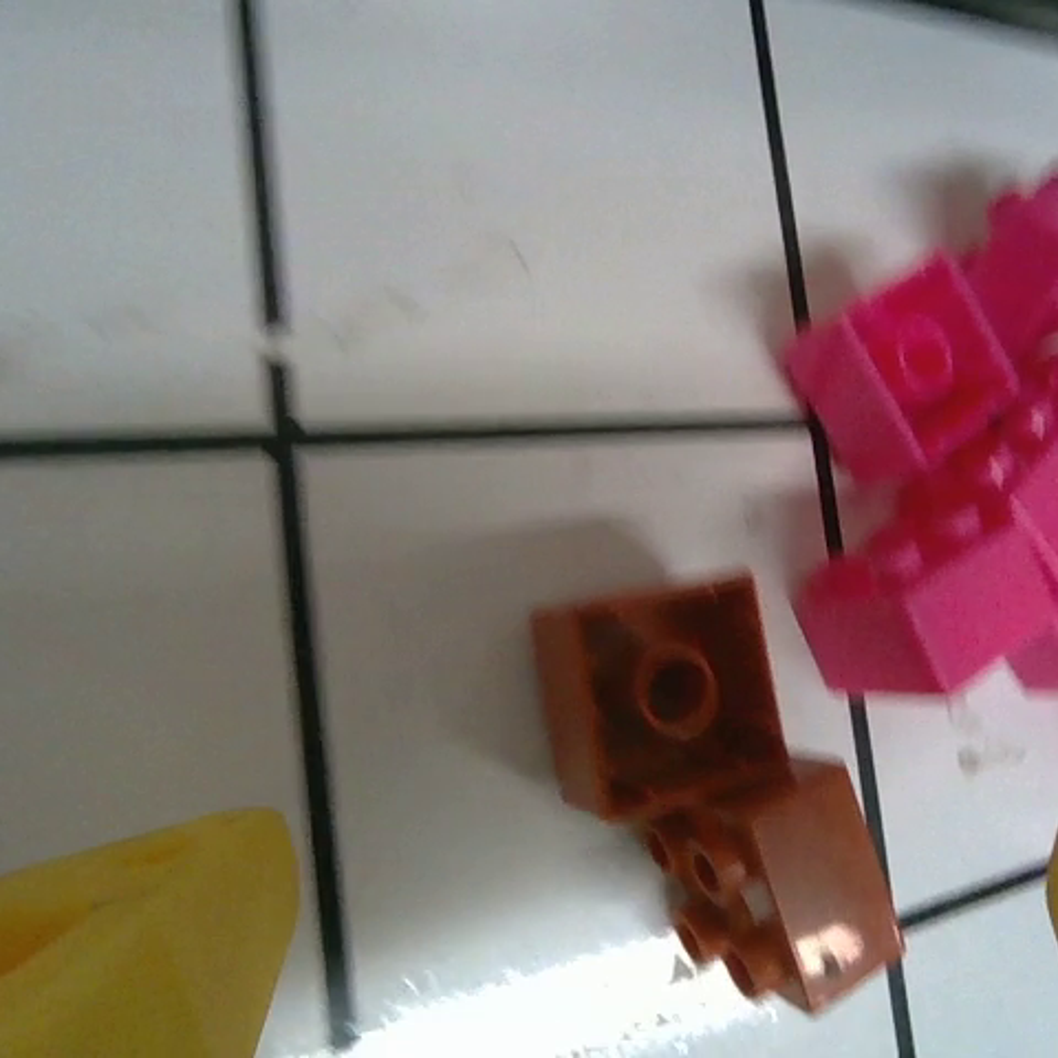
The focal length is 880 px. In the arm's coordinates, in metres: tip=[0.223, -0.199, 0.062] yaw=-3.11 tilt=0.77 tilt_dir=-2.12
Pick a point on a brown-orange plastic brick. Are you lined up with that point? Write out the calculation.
Brown-orange plastic brick: pixel (657, 684)
Going straight down, the gripper lands at: (513, 793)
Error right in the picture ≈ 0.019 m
Error up in the picture ≈ 0.017 m
Picture right, in the arm's axes = (cos(yaw), sin(yaw)) = (cos(-3.11), sin(-3.11)) = (-1.000, -0.032)
Picture up, in the arm's axes = (-sin(yaw), cos(yaw)) = (0.032, -1.000)
Move = error right · picture right + error up · picture up = 0.019 · (-1.000, -0.032) + 0.017 · (0.032, -1.000) = (-0.018, -0.018) m
New position = tip + move = (0.223, -0.199) + (-0.018, -0.018) = (0.205, -0.217) m
Distance to move = √((-0.018)² + (-0.018)²) = 0.025 m
Lined up (within 0.02 m)? 0.025 ≥ 0.02, so no
